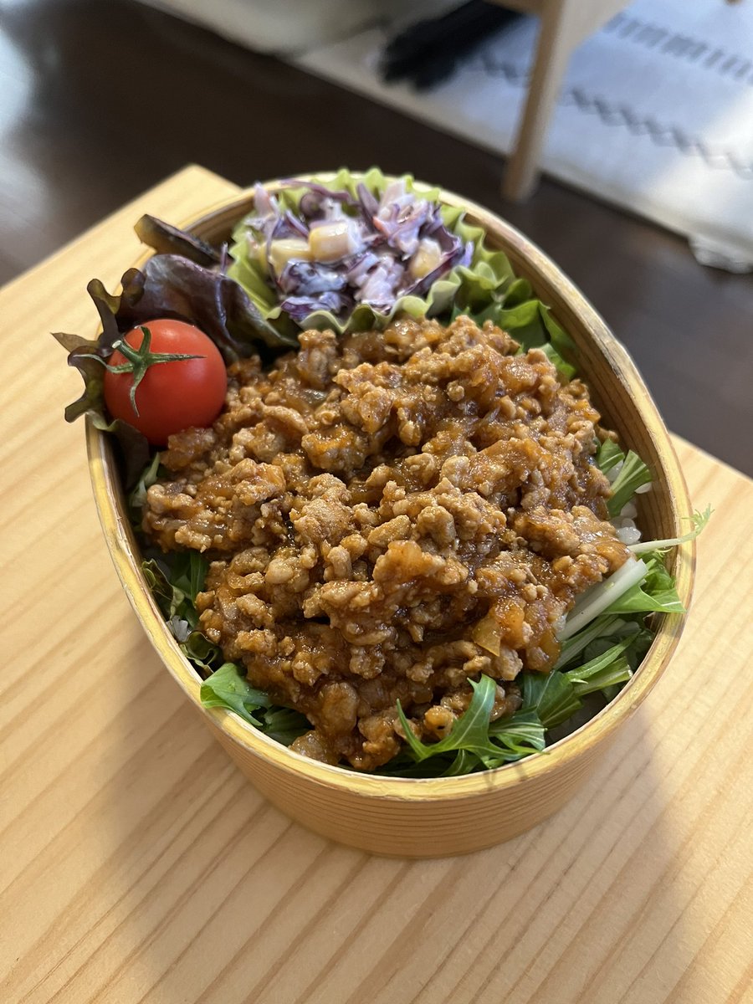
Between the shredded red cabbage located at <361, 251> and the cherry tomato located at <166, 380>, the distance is 0.07 m.
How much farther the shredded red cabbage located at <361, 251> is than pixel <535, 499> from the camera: 0.06 m.
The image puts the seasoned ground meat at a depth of 0.26 m.
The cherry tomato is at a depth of 0.29 m.
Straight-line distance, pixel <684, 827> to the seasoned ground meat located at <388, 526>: 0.10 m.
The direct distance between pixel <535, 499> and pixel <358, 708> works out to 0.06 m.
